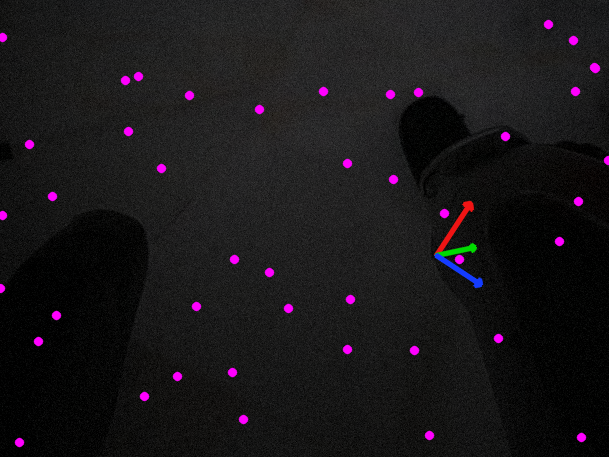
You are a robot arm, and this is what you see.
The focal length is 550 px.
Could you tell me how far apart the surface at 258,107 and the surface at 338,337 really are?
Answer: Approx. 0.286 meters
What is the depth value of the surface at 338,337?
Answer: Approx. 0.652 meters
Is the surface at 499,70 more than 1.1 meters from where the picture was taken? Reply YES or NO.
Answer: NO
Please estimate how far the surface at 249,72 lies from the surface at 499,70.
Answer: Approx. 0.271 meters
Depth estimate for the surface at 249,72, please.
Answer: Approx. 0.603 meters
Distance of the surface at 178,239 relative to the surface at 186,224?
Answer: Approx. 0.022 meters
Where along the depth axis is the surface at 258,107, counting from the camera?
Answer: Approx. 0.610 meters
